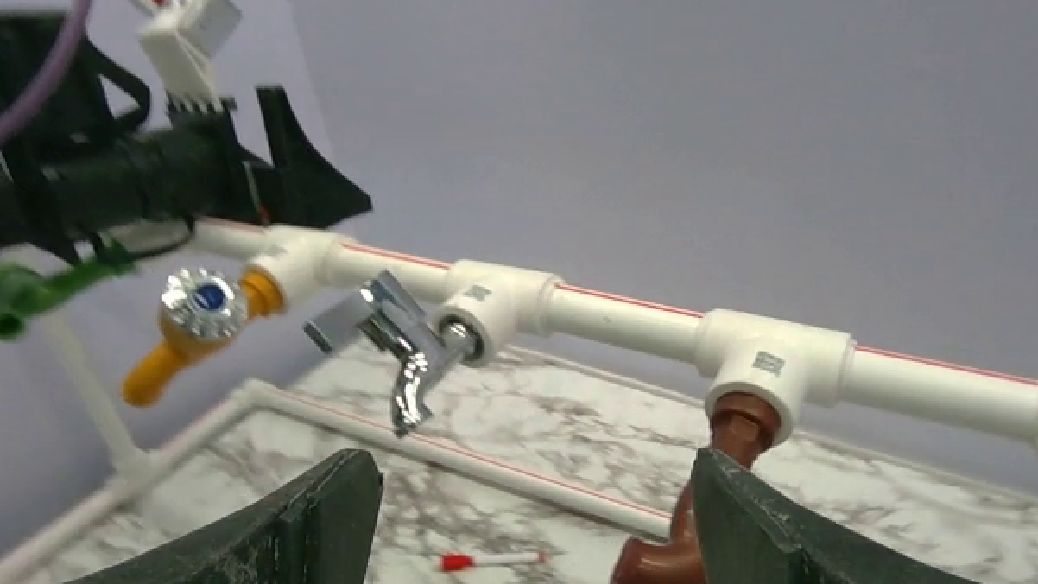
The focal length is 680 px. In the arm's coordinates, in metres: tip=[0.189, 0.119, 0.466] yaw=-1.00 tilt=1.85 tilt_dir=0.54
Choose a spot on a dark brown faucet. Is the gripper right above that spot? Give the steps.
Dark brown faucet: pixel (650, 571)
Where the gripper would land: below the picture
Error right in the picture ≈ 0.028 m
Error up in the picture ≈ 0.038 m
Picture right, in the arm's axes = (cos(yaw), sin(yaw)) = (cos(-1.00), sin(-1.00)) = (0.540, -0.841)
Picture up, in the arm's axes = (-sin(yaw), cos(yaw)) = (0.841, 0.540)
Move = error right * picture right + error up * picture up = 0.028 * (0.540, -0.841) + 0.038 * (0.841, 0.540) = (0.047, -0.003) m
Goal = tip + move = (0.189, 0.119) + (0.047, -0.003) = (0.236, 0.116) m
Distance to move = sqrt(0.047^2 + (-0.003)^2) = 0.047 m
Lined up (within 0.02 m)? 0.047 >= 0.02, so no
